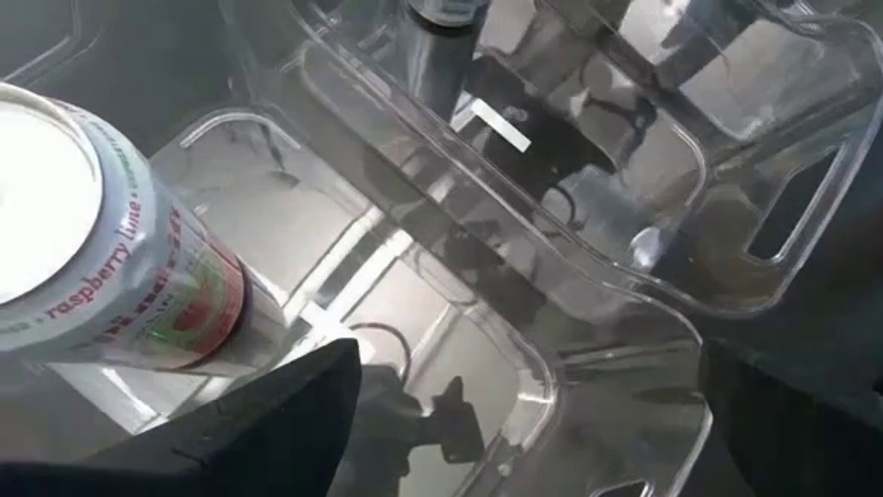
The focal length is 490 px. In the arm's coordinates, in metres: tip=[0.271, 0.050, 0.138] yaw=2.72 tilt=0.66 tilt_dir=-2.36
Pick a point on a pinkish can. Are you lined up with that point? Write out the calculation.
Pinkish can: pixel (123, 281)
Spot straight below the gripper: (432, 390)
Gap right in the picture ≈ -0.095 m
Gap up in the picture ≈ 0.020 m
Picture right, in the arm's axes = (cos(yaw), sin(yaw)) = (cos(2.72), sin(2.72)) = (-0.912, 0.409)
Picture up, in the arm's axes = (-sin(yaw), cos(yaw)) = (-0.409, -0.912)
Move = gap right × picture right + gap up × picture up = -0.095 × (-0.912, 0.409) + 0.020 × (-0.409, -0.912) = (0.078, -0.057) m
Target = tip + move = (0.271, 0.050) + (0.078, -0.057) = (0.349, -0.007) m
Length of the move = √(0.078² + (-0.057)²) = 0.097 m
Lined up (within 0.02 m)? 0.097 ≥ 0.02, so no
